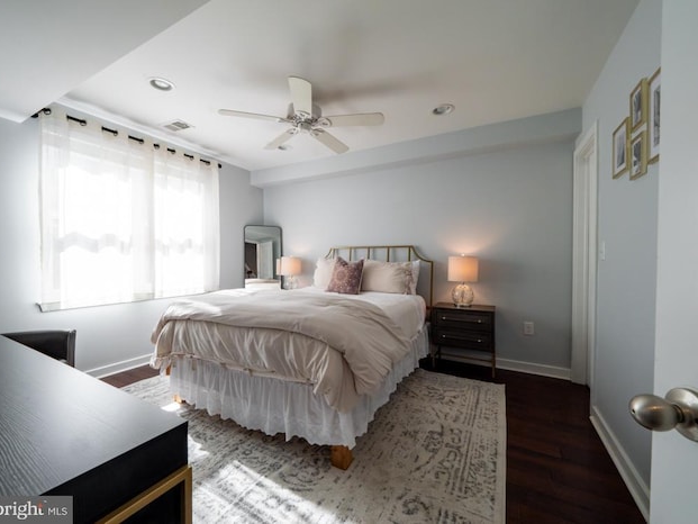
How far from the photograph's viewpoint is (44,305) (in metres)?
2.49

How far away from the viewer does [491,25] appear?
1752 mm

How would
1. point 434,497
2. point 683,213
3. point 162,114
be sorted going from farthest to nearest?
point 162,114 → point 434,497 → point 683,213

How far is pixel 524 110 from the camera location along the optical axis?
2.75 meters

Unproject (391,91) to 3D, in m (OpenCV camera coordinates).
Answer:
(0.36, -1.44, 2.44)

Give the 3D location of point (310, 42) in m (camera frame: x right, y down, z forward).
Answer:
(-0.25, -1.44, 1.88)

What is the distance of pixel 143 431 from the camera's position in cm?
49

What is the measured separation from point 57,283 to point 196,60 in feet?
7.52

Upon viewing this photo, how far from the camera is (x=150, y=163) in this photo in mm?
3217

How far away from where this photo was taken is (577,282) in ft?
9.18

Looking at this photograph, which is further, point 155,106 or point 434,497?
point 155,106

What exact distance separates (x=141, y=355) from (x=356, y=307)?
2768mm

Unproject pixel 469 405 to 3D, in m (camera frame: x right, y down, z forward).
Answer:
(0.97, 1.16, 2.34)

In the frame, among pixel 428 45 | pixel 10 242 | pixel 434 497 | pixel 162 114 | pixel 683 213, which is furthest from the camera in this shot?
pixel 162 114

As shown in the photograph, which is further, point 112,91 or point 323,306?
point 112,91

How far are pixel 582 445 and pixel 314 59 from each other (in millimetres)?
3151

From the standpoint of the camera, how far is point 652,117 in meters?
1.41

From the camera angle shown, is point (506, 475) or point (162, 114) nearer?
point (506, 475)

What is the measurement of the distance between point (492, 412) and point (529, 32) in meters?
2.64

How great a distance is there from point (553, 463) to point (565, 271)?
1.90 metres

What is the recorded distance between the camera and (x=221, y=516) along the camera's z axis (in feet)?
4.42

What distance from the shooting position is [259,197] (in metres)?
4.78

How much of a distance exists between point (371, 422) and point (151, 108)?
3.38m
